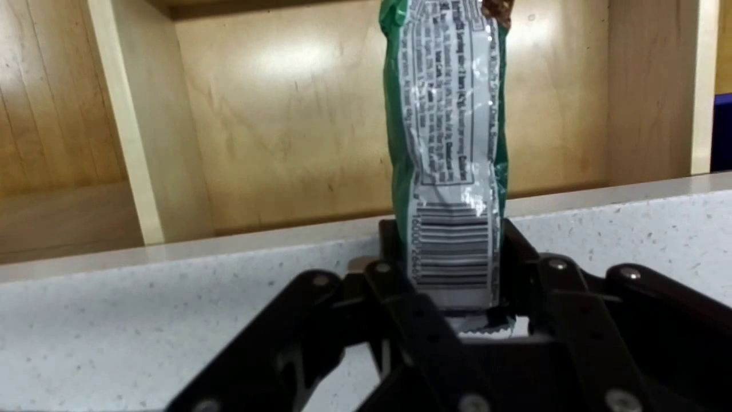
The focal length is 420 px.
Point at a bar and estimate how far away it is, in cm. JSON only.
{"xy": [452, 114], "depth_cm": 13.7}
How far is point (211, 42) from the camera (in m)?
0.329
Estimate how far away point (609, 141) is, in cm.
35.2
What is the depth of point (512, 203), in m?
0.228
